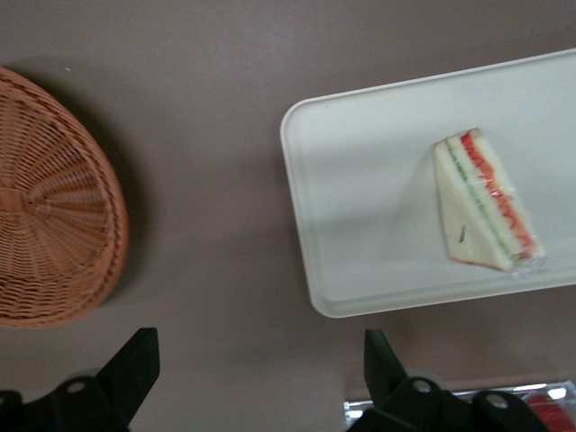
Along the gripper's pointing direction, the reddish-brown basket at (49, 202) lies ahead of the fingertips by 24.0 centimetres.
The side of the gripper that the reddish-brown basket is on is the left.
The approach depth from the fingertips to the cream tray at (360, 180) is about 23.8 centimetres.
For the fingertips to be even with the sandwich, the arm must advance 17.1 centimetres.
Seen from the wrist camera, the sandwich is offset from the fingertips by 19.7 centimetres to the right.
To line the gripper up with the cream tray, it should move 9.1 centimetres to the right and 5.9 centimetres up.
